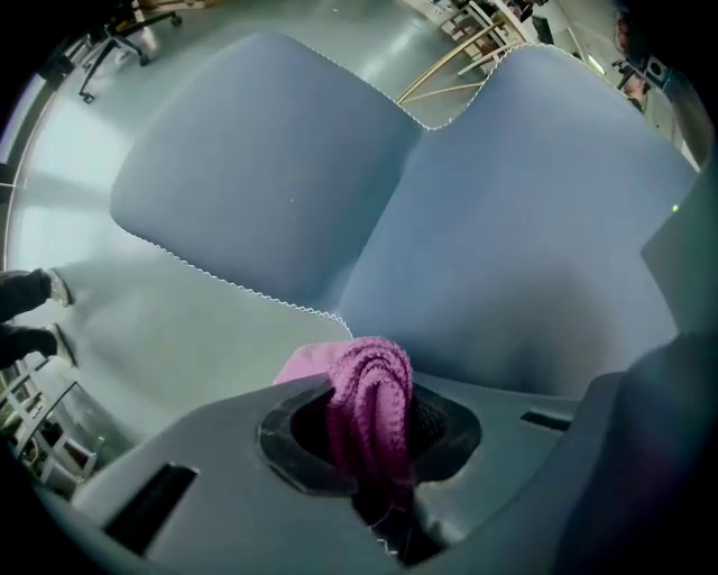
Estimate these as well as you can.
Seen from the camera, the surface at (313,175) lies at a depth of 0.20 m.
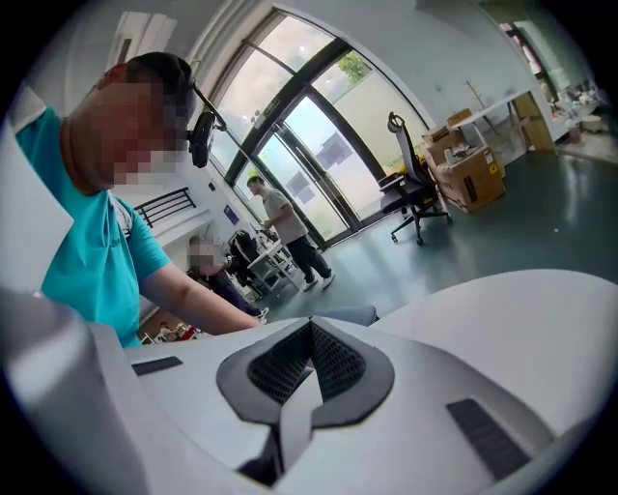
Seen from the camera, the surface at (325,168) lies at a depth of 2.27 m.
